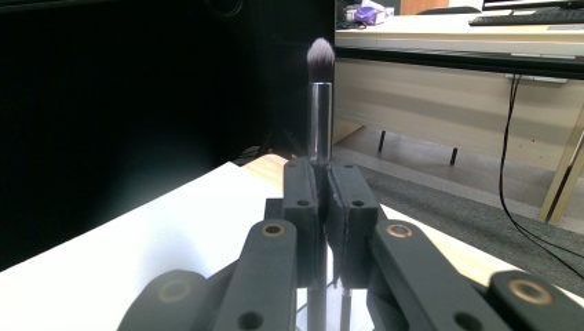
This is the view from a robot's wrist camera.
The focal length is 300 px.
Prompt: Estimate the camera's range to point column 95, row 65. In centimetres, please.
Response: 82.6 centimetres.

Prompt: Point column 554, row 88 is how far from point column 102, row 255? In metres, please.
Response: 1.377 metres.

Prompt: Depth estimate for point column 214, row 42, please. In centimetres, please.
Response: 110.6 centimetres.

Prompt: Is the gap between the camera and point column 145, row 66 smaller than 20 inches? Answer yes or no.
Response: No.

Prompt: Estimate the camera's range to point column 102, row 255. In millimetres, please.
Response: 421 millimetres.

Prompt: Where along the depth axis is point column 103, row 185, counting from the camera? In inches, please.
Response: 36.2 inches.

